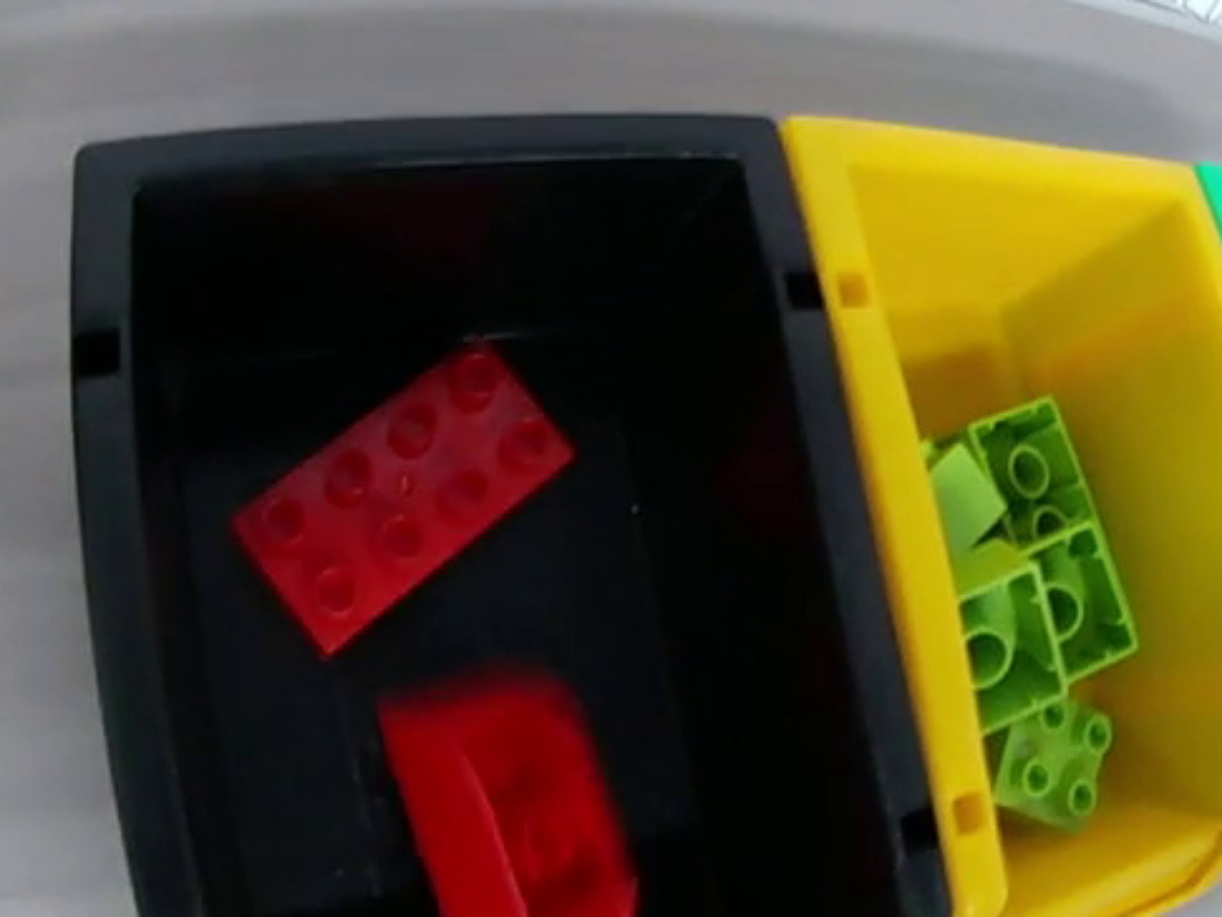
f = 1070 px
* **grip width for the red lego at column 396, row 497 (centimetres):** 3.1
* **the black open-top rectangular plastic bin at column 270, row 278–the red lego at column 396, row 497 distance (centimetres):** 4.9
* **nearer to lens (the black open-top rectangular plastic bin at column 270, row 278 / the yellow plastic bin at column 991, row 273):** black open-top rectangular plastic bin
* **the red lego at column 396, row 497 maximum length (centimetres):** 6.2
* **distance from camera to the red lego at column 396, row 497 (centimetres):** 19.9
